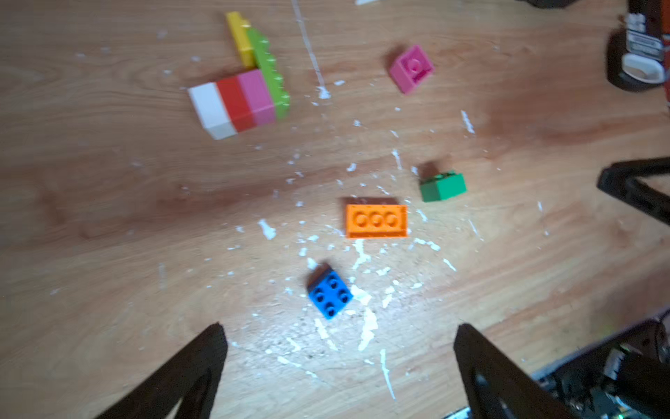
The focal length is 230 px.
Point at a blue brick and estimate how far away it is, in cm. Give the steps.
Pixel: (329, 295)
Opposite edges: (317, 279), (342, 309)
Apparent size = sqrt((342 - 317)^2 + (309 - 279)^2) = 39 px
Actual size: about 3.4 cm
Distance = focal length * actual size / apparent size = 230 * 3.4 / 39 = 20.1 cm
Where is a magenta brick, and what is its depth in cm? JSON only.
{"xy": [410, 69], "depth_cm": 24.3}
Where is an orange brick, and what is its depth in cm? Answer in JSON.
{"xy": [376, 221], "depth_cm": 23.9}
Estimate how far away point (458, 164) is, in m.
0.274
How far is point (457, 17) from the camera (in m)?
0.283
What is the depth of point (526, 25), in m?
0.307
